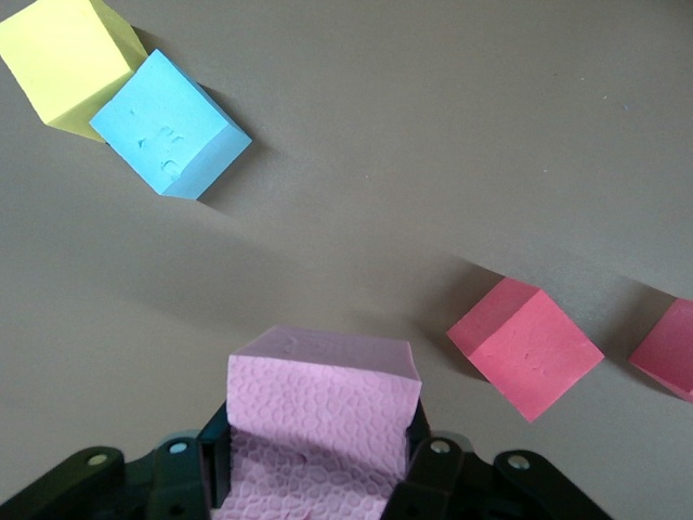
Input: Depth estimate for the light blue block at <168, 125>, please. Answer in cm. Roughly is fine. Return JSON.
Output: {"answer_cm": 25}
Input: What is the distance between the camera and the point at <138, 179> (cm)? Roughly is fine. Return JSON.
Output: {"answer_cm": 31}
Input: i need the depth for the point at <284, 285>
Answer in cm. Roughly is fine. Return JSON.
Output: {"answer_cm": 32}
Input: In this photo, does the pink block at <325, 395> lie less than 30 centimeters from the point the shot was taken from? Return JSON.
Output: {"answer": true}
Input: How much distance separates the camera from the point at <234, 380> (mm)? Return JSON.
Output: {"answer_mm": 126}
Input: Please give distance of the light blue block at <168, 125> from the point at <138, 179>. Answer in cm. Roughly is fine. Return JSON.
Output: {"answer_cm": 8}
